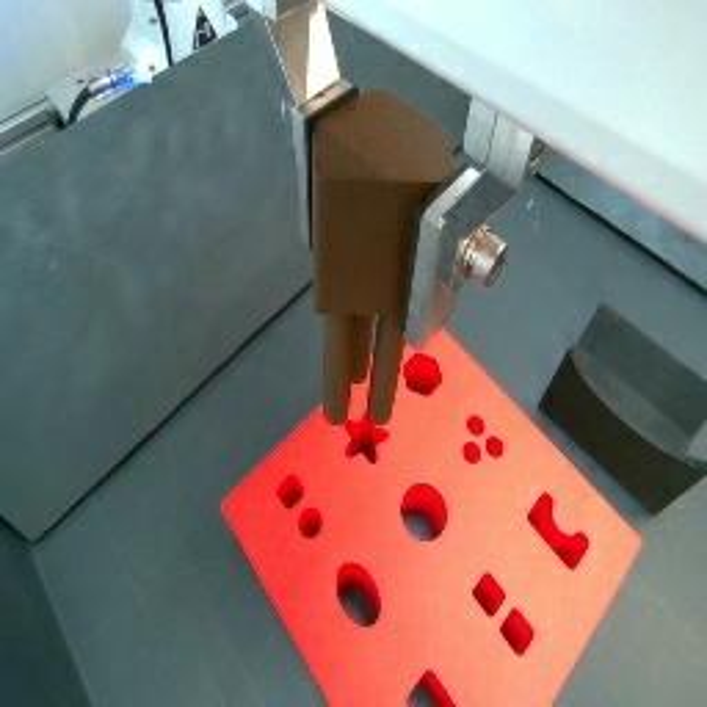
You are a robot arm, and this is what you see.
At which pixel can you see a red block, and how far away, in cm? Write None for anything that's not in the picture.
291,556, 31.5 cm
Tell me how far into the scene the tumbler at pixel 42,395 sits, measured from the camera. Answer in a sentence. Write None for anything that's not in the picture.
None
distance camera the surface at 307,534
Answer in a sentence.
The surface at 307,534 sits 34.9 cm from the camera.
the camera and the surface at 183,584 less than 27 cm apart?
no
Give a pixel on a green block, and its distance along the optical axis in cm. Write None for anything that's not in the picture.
None
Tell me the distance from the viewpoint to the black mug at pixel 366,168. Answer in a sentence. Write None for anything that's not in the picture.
None
